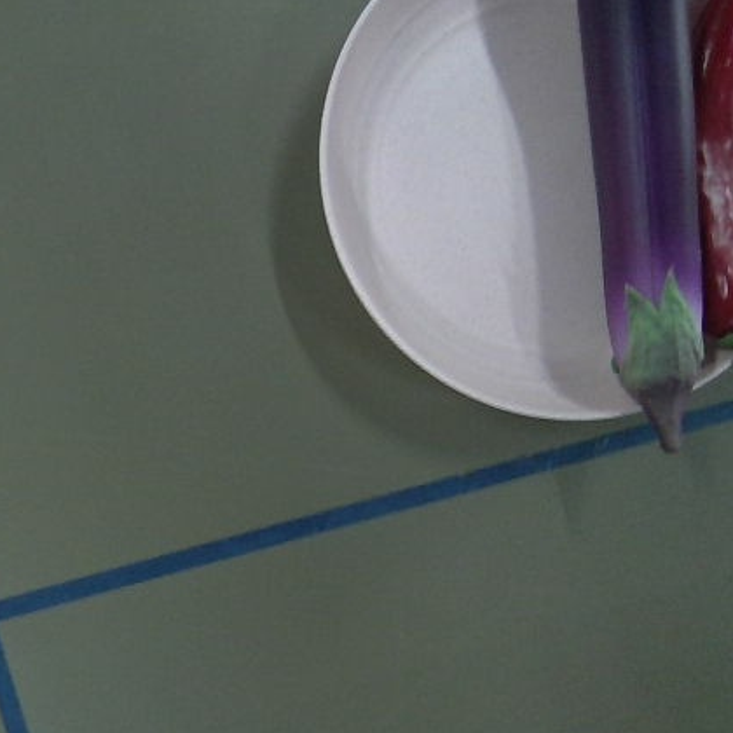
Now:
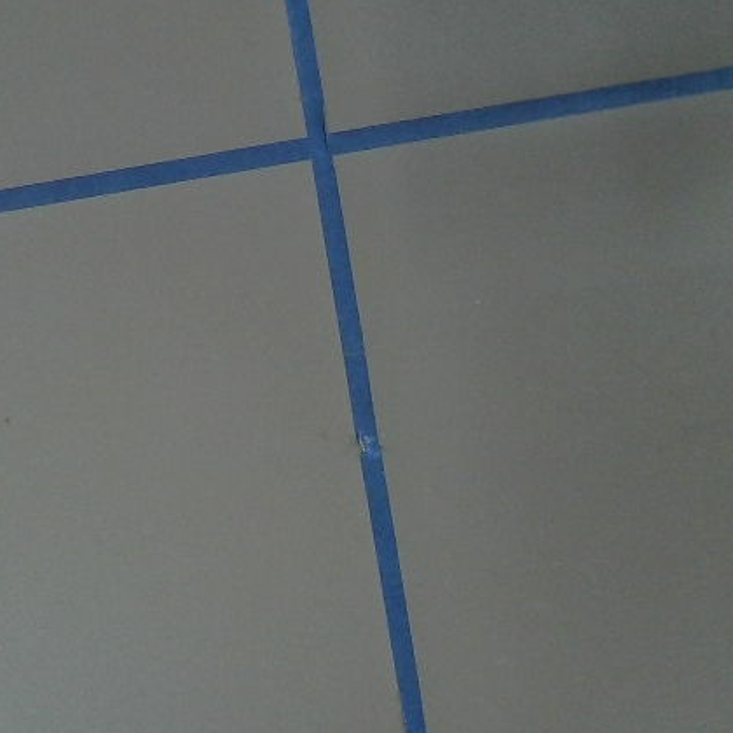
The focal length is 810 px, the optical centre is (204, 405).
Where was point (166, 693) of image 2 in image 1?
out of view
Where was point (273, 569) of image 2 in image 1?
out of view
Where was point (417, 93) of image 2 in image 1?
[68, 557]
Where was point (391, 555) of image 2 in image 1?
out of view
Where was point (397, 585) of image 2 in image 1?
out of view
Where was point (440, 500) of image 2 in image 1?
out of view
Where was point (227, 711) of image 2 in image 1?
out of view
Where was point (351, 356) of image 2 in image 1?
out of view
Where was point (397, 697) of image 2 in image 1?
out of view
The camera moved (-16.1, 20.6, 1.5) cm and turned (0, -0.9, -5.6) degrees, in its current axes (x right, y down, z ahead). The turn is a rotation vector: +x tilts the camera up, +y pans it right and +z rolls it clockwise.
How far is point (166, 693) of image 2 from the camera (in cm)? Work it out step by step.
Same point in image 1: out of view, so can't triangulate
Estimated depth ~ 38.6 cm
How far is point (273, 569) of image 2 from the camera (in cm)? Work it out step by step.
Same point in image 1: out of view, so can't triangulate
Estimated depth ~ 38.2 cm
